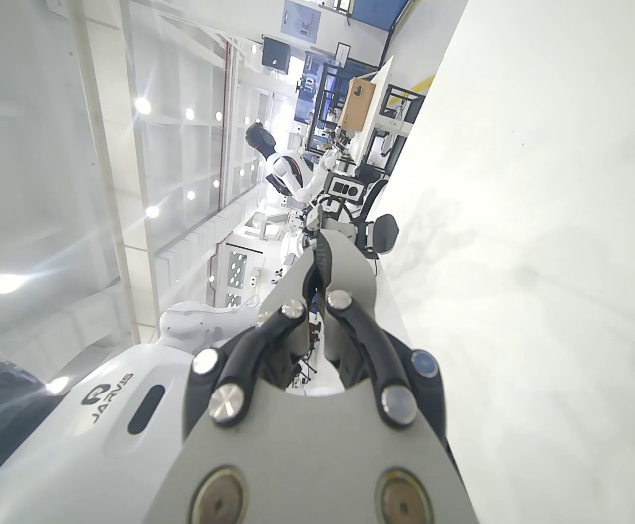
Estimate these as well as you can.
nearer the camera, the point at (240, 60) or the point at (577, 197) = the point at (577, 197)
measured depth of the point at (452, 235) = 30 centimeters
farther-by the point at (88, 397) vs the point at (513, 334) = 15 centimeters
